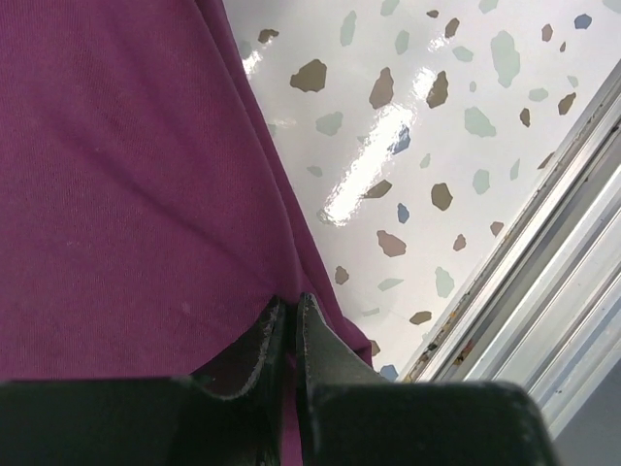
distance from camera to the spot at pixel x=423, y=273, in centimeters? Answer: 22.7
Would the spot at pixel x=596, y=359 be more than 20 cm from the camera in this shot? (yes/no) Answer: yes
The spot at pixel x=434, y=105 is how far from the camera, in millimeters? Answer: 204
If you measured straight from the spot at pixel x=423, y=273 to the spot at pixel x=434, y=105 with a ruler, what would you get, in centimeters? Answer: 9.6
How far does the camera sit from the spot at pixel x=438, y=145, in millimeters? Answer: 209
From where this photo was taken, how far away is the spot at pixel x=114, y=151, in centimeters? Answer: 14.9
